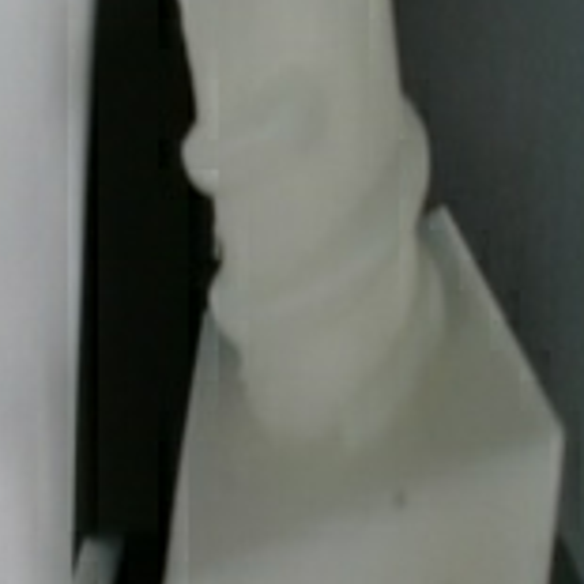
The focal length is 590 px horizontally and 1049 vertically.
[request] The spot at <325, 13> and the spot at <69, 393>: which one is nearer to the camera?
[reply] the spot at <325, 13>
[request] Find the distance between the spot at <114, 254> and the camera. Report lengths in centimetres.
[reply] 8.4cm
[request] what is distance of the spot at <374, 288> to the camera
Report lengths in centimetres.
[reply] 6.8cm
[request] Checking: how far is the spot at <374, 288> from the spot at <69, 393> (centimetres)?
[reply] 4.6cm
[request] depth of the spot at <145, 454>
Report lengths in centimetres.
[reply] 8.9cm
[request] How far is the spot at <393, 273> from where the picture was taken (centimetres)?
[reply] 6.9cm
